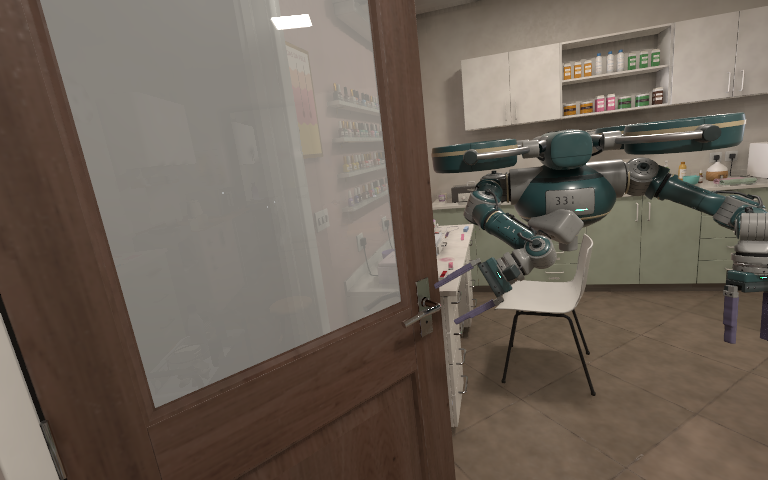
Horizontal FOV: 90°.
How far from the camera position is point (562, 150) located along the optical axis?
101.5cm

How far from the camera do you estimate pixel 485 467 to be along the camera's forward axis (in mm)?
1689

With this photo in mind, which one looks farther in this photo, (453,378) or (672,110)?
(672,110)

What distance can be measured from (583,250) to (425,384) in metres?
1.653

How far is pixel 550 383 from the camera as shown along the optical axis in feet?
7.227

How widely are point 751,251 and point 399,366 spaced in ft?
2.558

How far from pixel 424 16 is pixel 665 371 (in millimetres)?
3422

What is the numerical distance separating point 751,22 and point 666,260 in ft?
5.948

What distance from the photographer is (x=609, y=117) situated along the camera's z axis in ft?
11.206

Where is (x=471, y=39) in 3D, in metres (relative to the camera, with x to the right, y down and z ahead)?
(0.812, -1.860, 3.559)

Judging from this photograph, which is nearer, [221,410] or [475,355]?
[221,410]

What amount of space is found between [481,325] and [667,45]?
263.3 centimetres

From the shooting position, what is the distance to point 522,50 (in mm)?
3218

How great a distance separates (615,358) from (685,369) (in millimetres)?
342

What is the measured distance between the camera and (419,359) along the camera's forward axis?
3.220 ft

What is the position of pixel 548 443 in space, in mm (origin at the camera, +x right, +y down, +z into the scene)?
(763, 944, 1780)

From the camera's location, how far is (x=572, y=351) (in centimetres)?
249.5

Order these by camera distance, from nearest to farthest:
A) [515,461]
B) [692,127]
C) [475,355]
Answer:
1. [692,127]
2. [515,461]
3. [475,355]

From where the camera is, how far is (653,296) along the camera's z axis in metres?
3.140

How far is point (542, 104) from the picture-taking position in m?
3.277

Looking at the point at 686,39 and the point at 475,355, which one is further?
the point at 686,39

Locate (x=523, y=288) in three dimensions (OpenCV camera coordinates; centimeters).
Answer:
(88.1, 30.6, 242.4)

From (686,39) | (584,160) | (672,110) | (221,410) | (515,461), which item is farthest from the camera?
(672,110)
